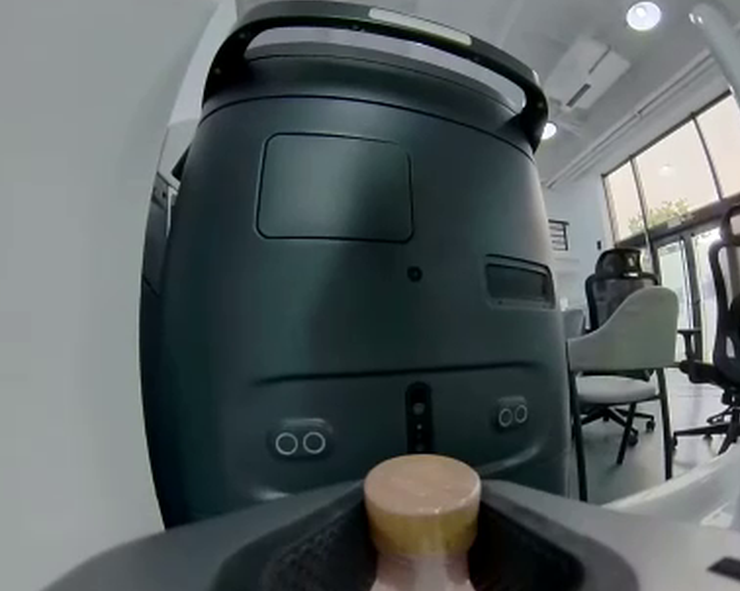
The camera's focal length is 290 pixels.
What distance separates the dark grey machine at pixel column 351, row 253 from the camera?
11.4in
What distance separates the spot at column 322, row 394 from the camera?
10.2in
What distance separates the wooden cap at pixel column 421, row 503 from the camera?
2.8in
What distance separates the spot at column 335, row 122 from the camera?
12.6in
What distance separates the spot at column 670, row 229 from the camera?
133.9in
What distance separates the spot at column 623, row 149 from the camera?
161.9in
